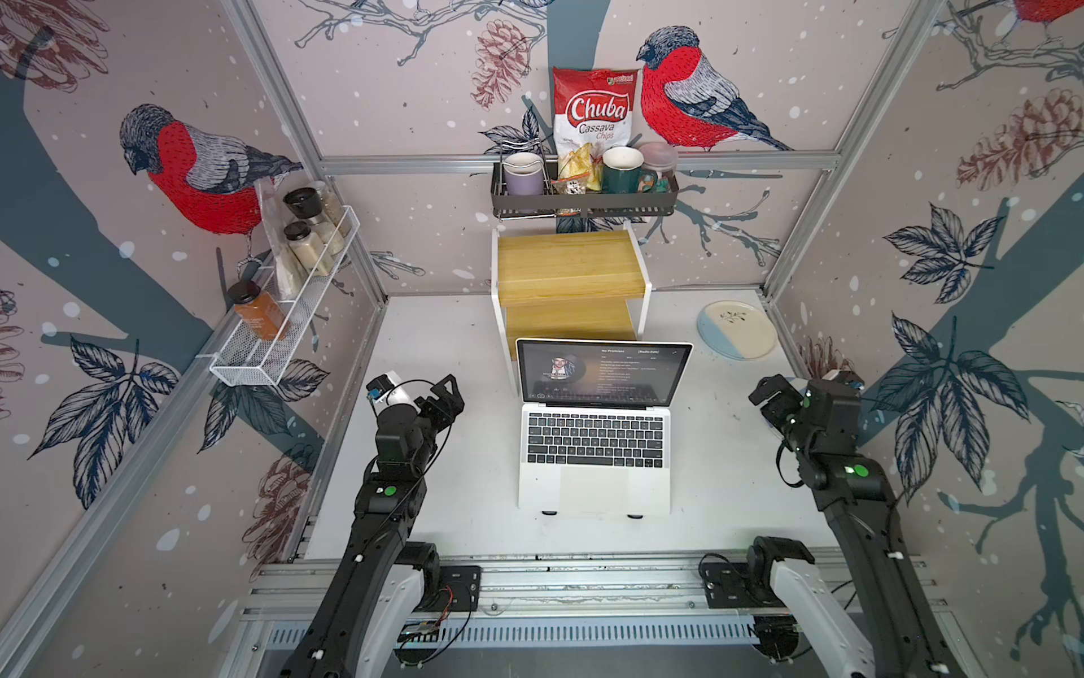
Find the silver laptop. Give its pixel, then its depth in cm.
(595, 416), 84.1 cm
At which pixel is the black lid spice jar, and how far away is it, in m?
(307, 203), 0.792 m
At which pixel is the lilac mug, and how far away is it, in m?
(524, 171), 0.822 m
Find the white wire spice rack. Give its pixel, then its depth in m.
(262, 337), 0.670 m
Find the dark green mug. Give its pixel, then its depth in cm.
(621, 169), 81.2 cm
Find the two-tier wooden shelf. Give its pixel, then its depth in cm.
(546, 284), 78.5 cm
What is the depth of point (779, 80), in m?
0.848
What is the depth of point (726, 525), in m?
0.809
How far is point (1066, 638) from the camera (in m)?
0.558
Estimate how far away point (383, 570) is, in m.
0.515
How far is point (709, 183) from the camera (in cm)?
104.5
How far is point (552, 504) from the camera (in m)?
0.826
